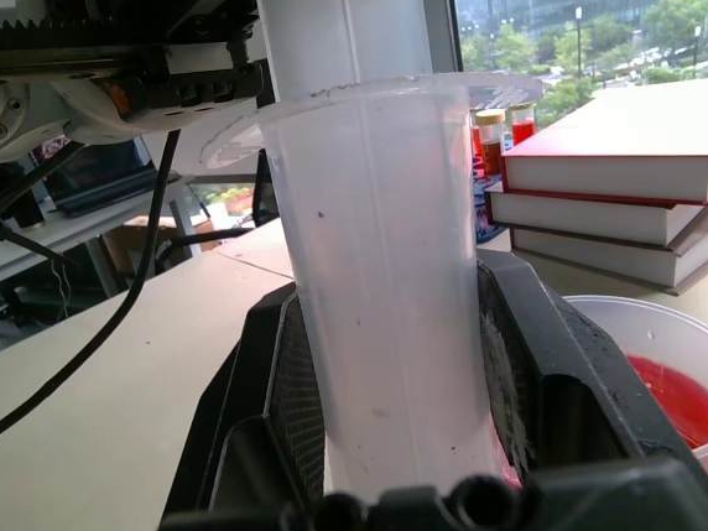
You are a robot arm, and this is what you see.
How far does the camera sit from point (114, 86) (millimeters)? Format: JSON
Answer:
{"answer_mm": 127}
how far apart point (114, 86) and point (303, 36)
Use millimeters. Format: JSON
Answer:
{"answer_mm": 77}
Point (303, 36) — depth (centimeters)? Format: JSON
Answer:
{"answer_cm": 7.4}
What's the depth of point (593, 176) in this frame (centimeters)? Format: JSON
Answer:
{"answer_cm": 37.9}
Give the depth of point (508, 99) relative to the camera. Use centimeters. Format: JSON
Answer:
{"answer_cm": 7.9}
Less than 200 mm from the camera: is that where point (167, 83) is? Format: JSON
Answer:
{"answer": true}
